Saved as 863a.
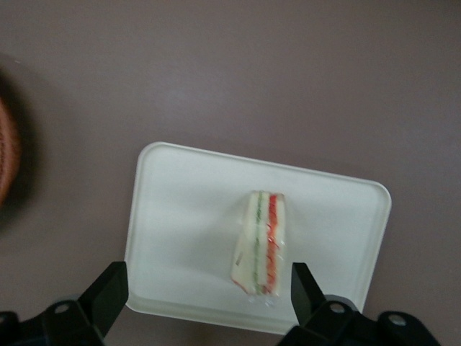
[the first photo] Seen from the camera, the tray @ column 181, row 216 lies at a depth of forty-two centimetres.
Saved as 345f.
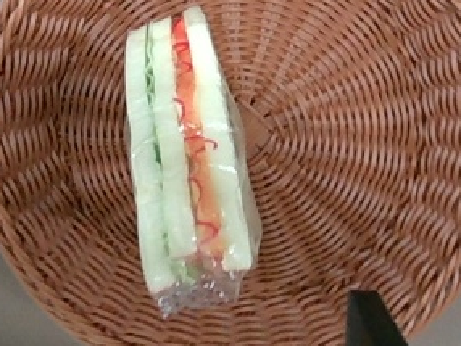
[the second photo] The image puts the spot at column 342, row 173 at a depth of thirty-eight centimetres.
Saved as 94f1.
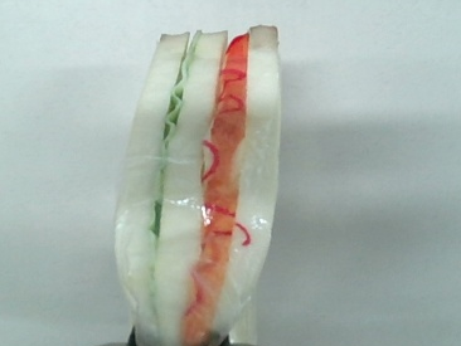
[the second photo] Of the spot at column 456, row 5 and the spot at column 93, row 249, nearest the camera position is the spot at column 456, row 5.
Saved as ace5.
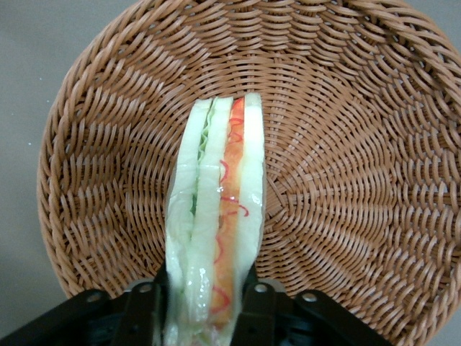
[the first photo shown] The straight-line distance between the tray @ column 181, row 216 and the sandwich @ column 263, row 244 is thirteen centimetres.
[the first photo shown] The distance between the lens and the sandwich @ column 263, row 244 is thirty-six centimetres.
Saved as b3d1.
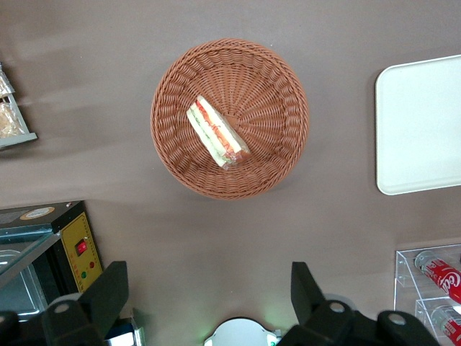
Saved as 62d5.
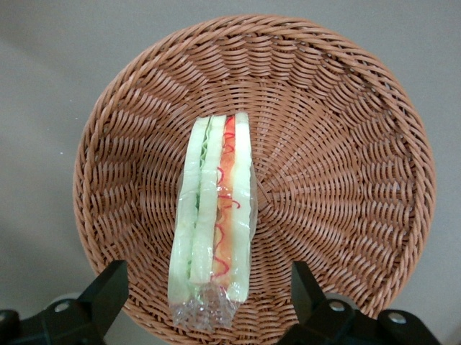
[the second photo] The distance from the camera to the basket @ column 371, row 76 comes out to thirty-six centimetres.
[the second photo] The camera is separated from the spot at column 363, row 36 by thirty-six centimetres.
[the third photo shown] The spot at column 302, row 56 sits twenty-seven centimetres from the camera.
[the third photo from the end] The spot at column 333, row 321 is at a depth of nine centimetres.
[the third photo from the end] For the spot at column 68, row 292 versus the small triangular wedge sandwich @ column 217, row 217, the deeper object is the spot at column 68, row 292.
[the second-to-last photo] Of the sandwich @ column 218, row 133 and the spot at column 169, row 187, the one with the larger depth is the spot at column 169, row 187.
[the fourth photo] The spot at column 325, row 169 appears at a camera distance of twenty-one centimetres.
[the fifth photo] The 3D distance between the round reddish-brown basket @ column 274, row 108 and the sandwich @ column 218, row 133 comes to fourteen centimetres.
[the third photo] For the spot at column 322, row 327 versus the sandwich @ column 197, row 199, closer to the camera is the sandwich @ column 197, row 199.
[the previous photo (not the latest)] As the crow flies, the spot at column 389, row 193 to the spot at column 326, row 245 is eighteen centimetres.
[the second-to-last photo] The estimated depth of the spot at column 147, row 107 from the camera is fifty-six centimetres.
